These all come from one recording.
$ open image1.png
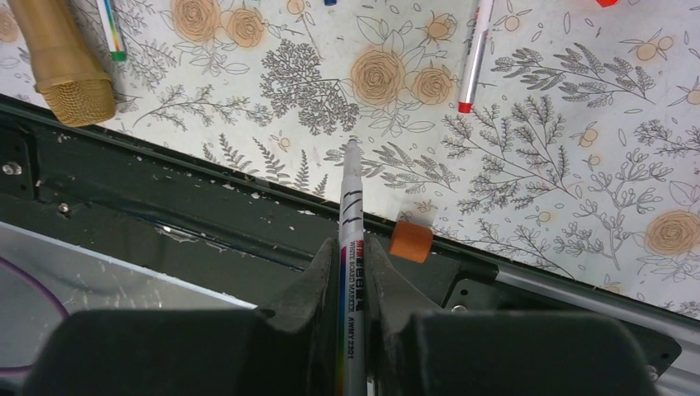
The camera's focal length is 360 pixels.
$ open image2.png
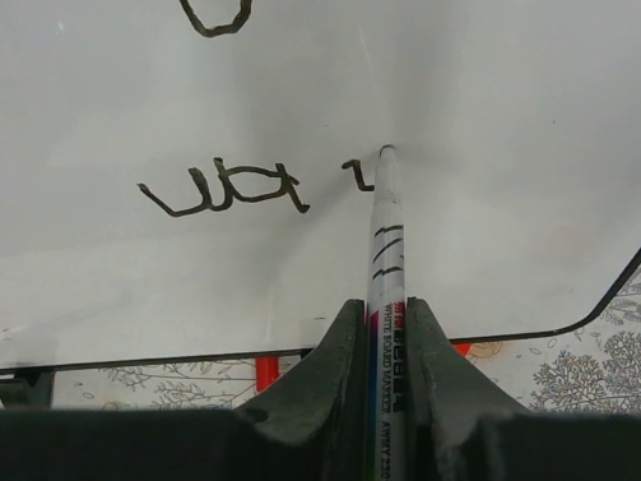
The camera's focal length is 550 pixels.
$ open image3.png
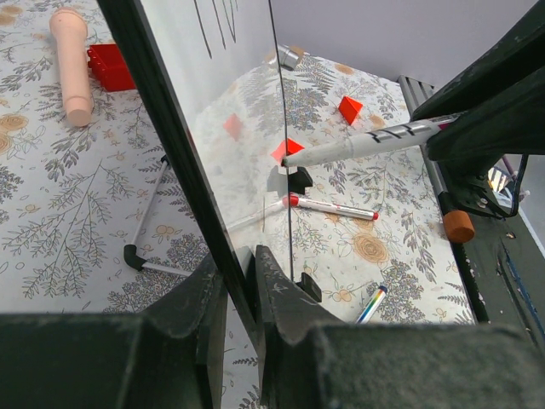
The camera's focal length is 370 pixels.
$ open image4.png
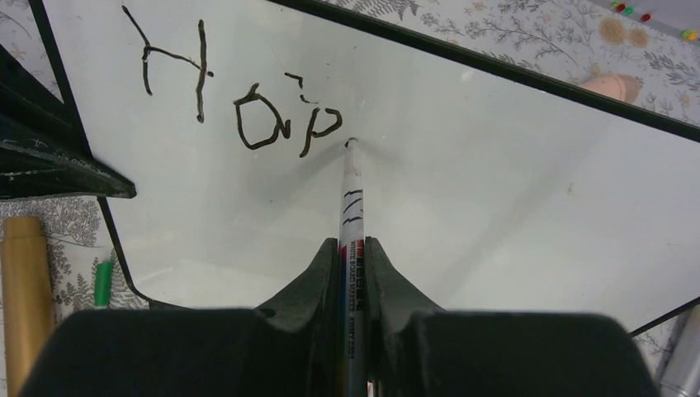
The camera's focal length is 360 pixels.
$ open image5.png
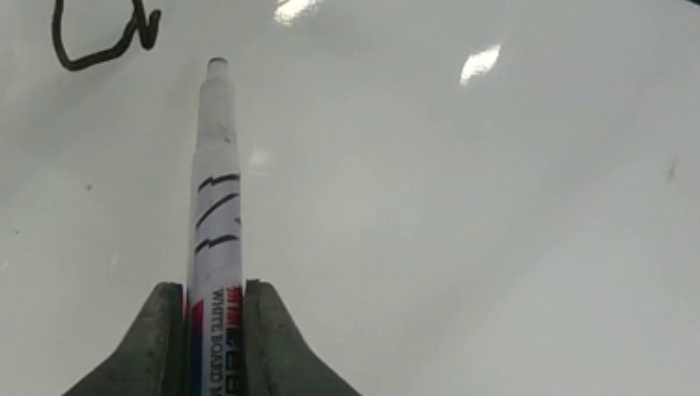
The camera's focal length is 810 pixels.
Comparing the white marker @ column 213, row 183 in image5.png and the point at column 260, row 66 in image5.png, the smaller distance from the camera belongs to the white marker @ column 213, row 183 in image5.png.
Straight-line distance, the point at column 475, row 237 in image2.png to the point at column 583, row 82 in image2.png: 8.1 centimeters.
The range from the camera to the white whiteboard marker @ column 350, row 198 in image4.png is 14.1 centimeters.
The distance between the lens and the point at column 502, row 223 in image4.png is 21.7 centimeters.
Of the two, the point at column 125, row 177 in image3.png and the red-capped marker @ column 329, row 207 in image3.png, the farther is the red-capped marker @ column 329, row 207 in image3.png.
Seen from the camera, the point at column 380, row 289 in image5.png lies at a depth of 29.4 centimeters.
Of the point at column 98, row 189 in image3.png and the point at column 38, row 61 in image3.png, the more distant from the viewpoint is the point at column 38, row 61 in image3.png.
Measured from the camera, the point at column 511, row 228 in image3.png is 51.3 centimeters away.
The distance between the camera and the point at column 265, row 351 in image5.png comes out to 10.2 centimeters.
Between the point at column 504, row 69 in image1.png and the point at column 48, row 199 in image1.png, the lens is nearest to the point at column 504, row 69 in image1.png.
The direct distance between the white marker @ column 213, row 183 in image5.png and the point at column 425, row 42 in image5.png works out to 11.1 centimeters.
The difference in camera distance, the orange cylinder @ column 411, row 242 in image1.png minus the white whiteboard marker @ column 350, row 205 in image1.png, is 14.8 centimeters.
